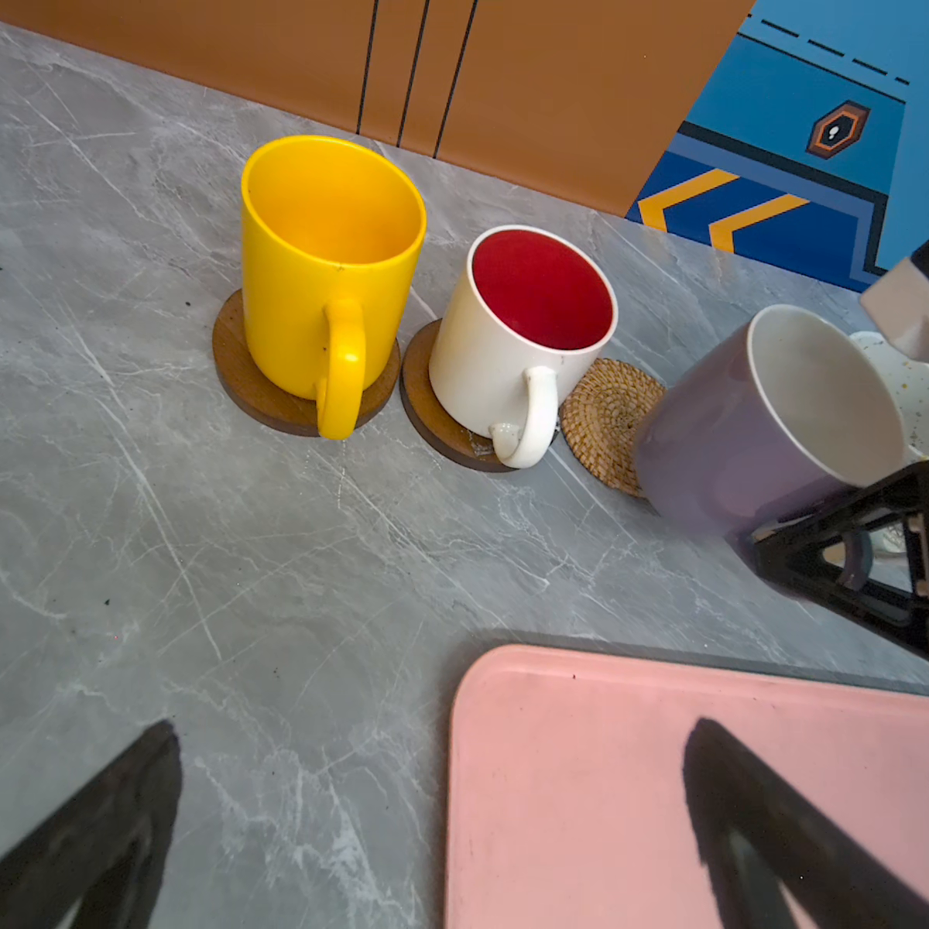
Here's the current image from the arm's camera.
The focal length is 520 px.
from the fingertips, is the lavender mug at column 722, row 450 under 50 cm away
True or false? True.
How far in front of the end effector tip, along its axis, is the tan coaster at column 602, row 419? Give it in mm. Approx. 267 mm.
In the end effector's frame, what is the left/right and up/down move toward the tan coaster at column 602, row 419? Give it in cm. Right by 12 cm, down by 5 cm.
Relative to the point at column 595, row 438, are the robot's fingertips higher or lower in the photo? Lower.
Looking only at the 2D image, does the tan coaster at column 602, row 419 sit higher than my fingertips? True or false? True.
